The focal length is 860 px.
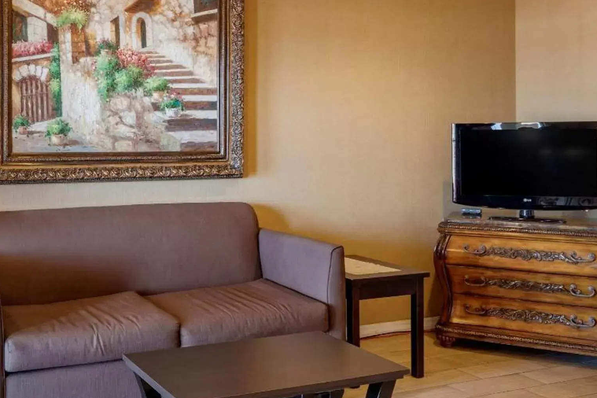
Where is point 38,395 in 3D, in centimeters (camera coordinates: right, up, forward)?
(-98, -74, 325)

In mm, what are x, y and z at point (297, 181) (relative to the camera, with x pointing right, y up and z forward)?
(-3, 101, 4839)

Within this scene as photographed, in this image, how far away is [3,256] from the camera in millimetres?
3885

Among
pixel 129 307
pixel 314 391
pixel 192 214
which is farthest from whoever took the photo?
pixel 192 214

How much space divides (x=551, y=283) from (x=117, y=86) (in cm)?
247

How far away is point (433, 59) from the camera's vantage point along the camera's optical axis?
17.1 ft

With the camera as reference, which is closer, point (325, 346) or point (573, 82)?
point (325, 346)

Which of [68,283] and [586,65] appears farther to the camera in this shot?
[586,65]

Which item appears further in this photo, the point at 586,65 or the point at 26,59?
the point at 586,65

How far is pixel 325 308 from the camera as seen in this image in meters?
3.83

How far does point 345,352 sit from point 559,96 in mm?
2835

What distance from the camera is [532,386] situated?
4102 mm

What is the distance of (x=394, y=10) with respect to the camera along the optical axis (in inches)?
200

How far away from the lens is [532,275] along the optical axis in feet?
14.8

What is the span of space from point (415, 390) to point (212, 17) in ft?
7.16

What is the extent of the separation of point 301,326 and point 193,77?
1.53 meters

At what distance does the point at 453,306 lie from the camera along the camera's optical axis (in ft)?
15.7

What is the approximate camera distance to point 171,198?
14.9ft

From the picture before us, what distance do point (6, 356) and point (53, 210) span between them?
108 centimetres

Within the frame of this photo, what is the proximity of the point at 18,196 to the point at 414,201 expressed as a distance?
2297mm

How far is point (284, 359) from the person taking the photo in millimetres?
2919

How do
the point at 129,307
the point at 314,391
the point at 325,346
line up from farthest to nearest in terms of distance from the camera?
the point at 129,307 → the point at 325,346 → the point at 314,391

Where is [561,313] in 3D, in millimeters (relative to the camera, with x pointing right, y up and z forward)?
(1378, -601, 4450)
